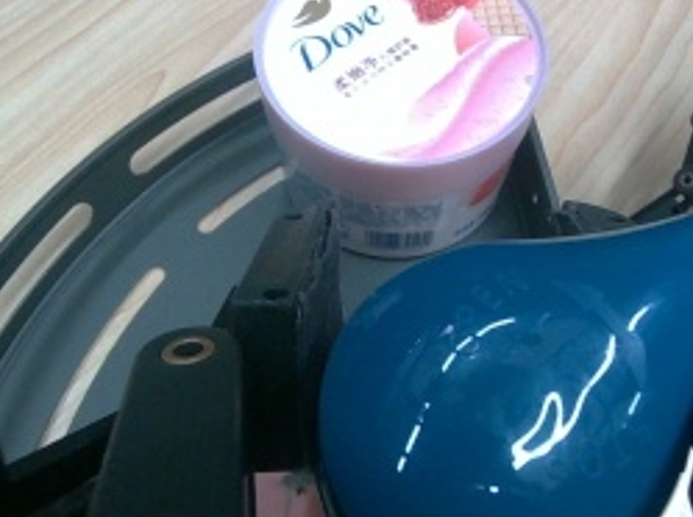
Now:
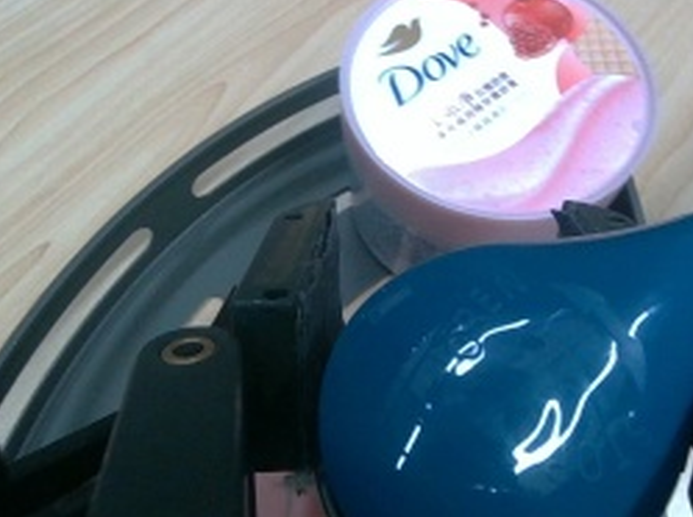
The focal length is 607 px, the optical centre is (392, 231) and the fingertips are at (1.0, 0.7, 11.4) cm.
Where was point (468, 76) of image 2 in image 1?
[374, 42]
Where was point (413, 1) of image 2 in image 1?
out of view
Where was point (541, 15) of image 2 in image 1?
out of view
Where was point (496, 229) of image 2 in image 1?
[401, 177]
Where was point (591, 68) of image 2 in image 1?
[488, 30]
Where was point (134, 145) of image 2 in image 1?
[78, 132]
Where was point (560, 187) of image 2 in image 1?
[457, 136]
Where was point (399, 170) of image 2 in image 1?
[309, 129]
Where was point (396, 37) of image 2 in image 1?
[307, 11]
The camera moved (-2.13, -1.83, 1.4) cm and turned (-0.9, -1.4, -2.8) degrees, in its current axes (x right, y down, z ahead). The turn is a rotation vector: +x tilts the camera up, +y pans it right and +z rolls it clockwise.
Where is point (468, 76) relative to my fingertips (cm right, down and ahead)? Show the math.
Same point in image 1: (374, 42)
Lens distortion: small
With the camera's turn undone = (374, 42) rotated by (0.9, 1.4, 2.8) degrees = (398, 31)
Shift in x = 398 - 468 = -70 px
Pixels from centre = 398 - 392 = 6 px
Depth = (focal length * move right - pixels from centre * move ahead) / shift = (607 * (-2.13) - 6 * 1.4) / (-70) = (-1292.91 - 8.4) / (-70) = -1301.31 / (-70) = 18.6 cm
Right of the camera = (x - centre x) * depth / focal length = (468 - 392) * 18.6 / 607 = 2.3 cm
Down from the camera = (y - centre y) * depth / focal length = (76 - 231) * 18.6 / 607 = -4.7 cm
Offset = (right, down, depth) - fingertips = (2.3, -4.7, 18.6) - (1.0, 0.7, 11.4) = (1.3, -5.4, 7.2) cm
Between the fingers? no
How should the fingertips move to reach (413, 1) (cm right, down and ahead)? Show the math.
Same point in image 1: out of view, so can't triangulate
Depth: about 19.5 cm
Right of the camera = (x - centre x) * depth / focal length = (413 - 392) * 19.5 / 607 = 0.7 cm
Down from the camera = (y - centre y) * depth / focal length = (1 - 231) * 19.5 / 607 = -7.4 cm
Offset = (right, down, depth) - fingertips = (0.7, -7.4, 19.5) - (1.0, 0.7, 11.4) = (-0.3, -8.1, 8.1) cm
Between the fingers? no
